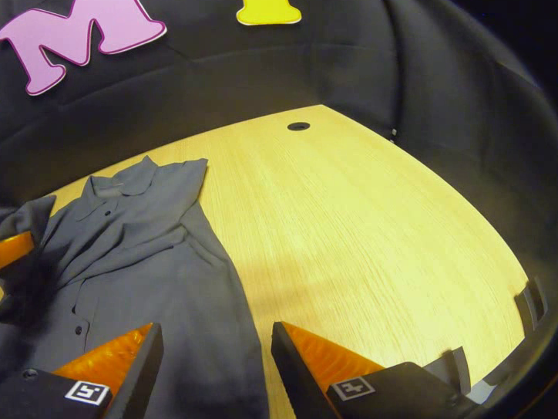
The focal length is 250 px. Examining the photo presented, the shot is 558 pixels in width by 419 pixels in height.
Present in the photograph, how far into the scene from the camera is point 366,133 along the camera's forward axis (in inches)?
20.45

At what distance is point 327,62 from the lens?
57.0 centimetres

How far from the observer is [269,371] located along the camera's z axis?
0.583ft

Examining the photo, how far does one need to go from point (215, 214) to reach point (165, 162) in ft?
0.93

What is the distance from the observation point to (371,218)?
1.038 feet

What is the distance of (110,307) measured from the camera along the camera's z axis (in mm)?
234

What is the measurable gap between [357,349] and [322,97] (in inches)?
28.01

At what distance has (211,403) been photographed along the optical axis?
0.15m

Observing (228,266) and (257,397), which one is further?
(228,266)

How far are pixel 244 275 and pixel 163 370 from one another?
5.86 inches

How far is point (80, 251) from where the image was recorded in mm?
305

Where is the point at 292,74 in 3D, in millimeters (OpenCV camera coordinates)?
(62, -407, 577)

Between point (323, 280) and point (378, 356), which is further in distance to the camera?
point (323, 280)

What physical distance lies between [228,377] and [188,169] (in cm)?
40.5

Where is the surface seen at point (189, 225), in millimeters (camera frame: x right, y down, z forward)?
(-117, 24, 310)

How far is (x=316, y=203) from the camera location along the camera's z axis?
354mm

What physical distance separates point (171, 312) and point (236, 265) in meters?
0.10

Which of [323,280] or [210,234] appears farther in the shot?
[210,234]

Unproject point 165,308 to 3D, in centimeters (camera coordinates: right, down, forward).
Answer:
(-12.1, 12.6, 23.3)

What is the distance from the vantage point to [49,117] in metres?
0.37

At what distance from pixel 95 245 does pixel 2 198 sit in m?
0.62

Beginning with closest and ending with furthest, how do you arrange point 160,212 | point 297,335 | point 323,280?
1. point 297,335
2. point 323,280
3. point 160,212

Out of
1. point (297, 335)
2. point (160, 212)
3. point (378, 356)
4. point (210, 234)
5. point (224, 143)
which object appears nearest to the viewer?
point (297, 335)
